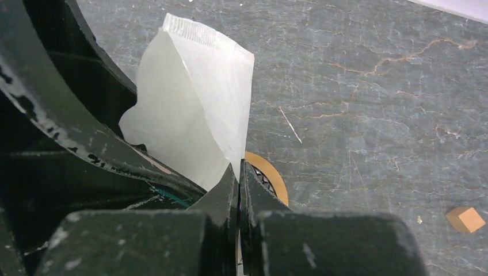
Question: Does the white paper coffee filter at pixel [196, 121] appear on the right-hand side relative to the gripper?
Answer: no

